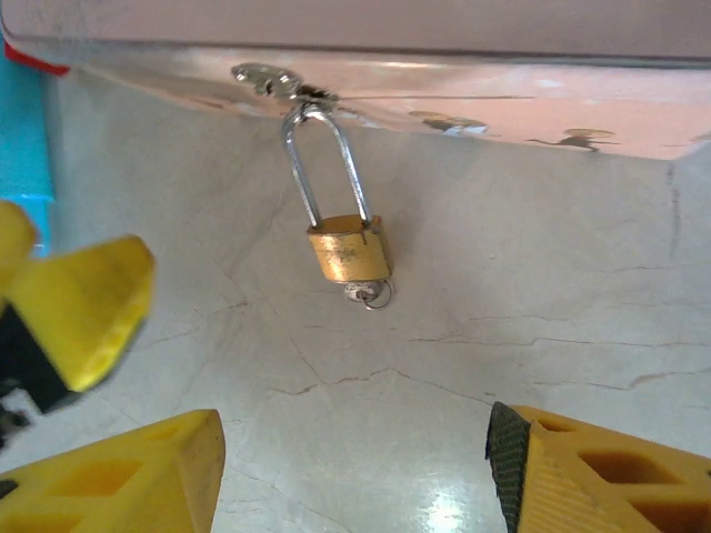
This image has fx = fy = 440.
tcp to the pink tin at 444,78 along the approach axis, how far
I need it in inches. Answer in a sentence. Along where the gripper points, the separation between its tips and the pink tin at 444,78 is 1.6 in.
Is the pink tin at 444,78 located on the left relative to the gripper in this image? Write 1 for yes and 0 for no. 0
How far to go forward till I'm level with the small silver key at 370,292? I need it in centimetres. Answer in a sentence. Only counting the approach direction, the small silver key at 370,292 is forward of the fingertip plane by 10.1 cm.
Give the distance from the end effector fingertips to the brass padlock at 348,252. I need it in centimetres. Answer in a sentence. Measured from the fingertips, the brass padlock at 348,252 is 8.7 cm away.
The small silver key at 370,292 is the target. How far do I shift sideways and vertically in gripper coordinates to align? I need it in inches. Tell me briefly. You'd move 0.3 in right and 0.9 in down.
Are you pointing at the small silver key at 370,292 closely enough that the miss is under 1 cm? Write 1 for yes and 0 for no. 0
